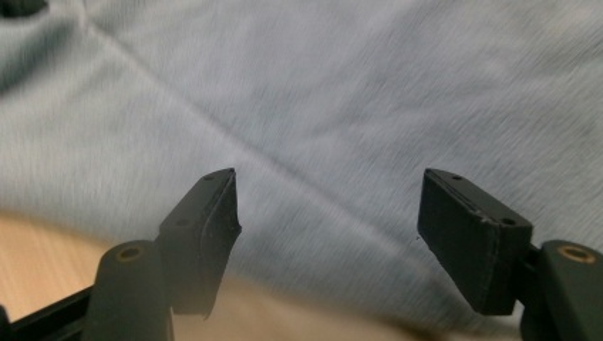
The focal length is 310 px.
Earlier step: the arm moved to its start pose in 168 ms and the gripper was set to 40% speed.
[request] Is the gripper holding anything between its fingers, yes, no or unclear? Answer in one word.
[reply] Unclear
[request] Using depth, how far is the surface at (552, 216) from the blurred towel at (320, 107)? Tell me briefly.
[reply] The surface at (552, 216) and the blurred towel at (320, 107) sit about 11.6 cm from each other.
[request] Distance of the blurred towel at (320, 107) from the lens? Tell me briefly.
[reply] From where the picture was taken, the blurred towel at (320, 107) is about 17.1 cm away.
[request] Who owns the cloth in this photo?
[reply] The photo can't show who owns the cloth.
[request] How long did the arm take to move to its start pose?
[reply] 168 ms
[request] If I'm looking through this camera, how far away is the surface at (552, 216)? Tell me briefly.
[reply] The surface at (552, 216) sits 12.6 cm from the camera.
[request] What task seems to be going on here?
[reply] Possibly handling or folding a cloth
